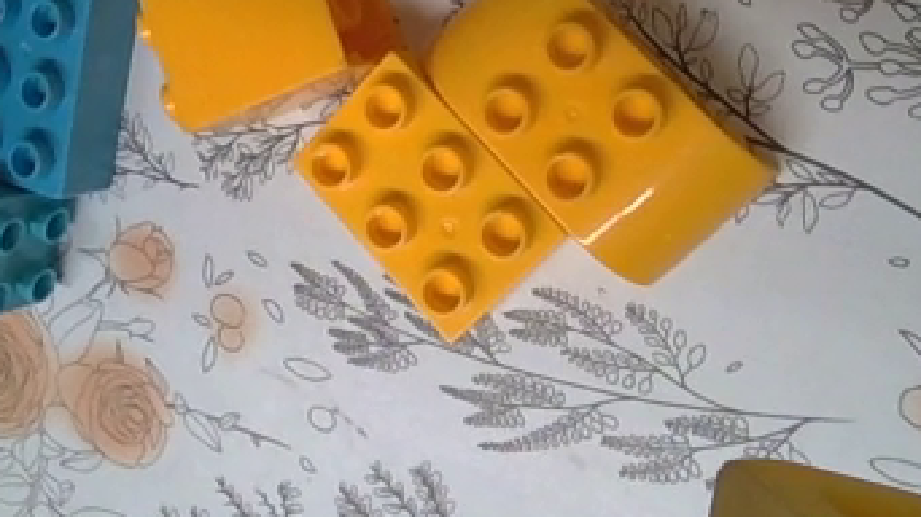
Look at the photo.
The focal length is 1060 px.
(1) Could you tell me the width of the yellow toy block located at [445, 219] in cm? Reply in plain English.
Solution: 2.8 centimeters
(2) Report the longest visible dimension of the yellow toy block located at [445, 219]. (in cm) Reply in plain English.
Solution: I'd guess 4.6 centimeters.
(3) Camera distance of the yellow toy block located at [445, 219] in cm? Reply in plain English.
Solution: The camera is 19.7 centimeters from the yellow toy block located at [445, 219].
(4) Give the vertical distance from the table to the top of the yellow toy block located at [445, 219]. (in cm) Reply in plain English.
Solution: Its top is 2.4 centimeters up.
